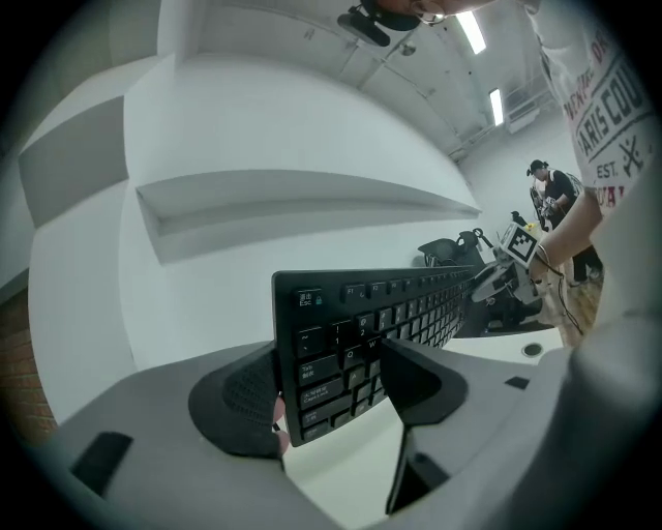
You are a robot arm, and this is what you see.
**Estimate the distance from the camera to the point at (282, 172). Report lengths in inches. Reply in plain English.**
Its depth is about 16.3 inches.

**If I drew a straight line from the point at (358, 130) to the point at (381, 234), how long would it be in inches? Reply in plain English.**
My estimate is 22.9 inches.

**Depth of the point at (391, 228) from the viewer in inches? Reply in plain English.**
33.5 inches or so.

